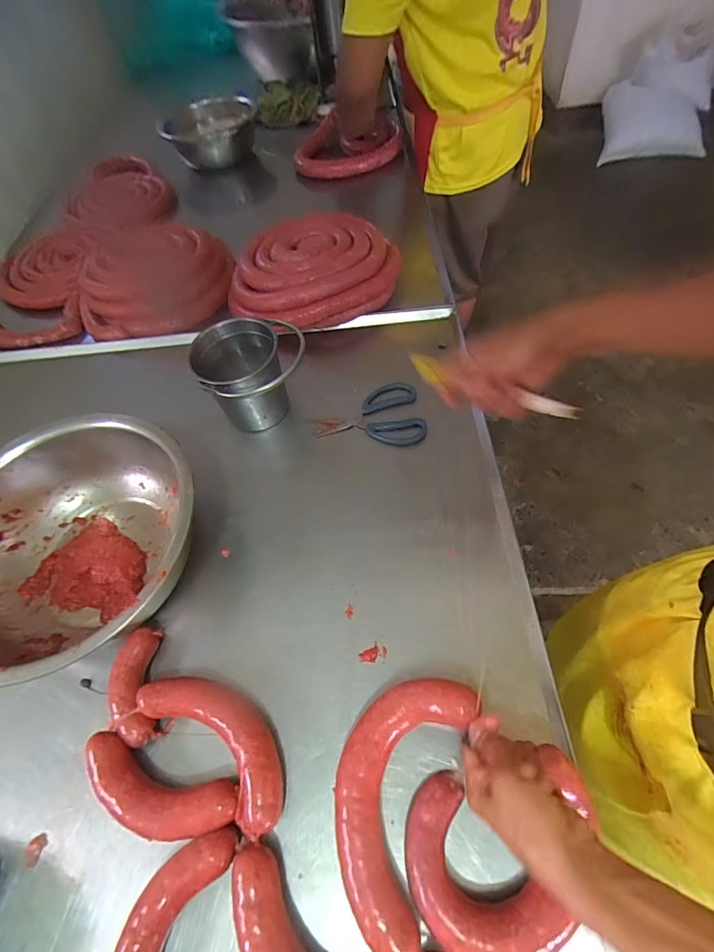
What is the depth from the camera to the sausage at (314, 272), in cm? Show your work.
Edges: (233, 272), (399, 272)
Physical size across the line of sight ≈ 33.0 cm
Apparent size = 399 − 233 = 166 px
Focal length ≈ 420 px
Depth = focal length × physical size / apparent size = 420 × 33.0 / 166 = 83.5 cm
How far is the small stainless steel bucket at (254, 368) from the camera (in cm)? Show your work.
Edges: (187, 357), (302, 357)
Physical size across the line of sight ≈ 18.0 cm
Apparent size = 302 − 187 = 115 px
Depth = focal length × physical size / apparent size = 420 × 18.0 / 115 = 65.7 cm
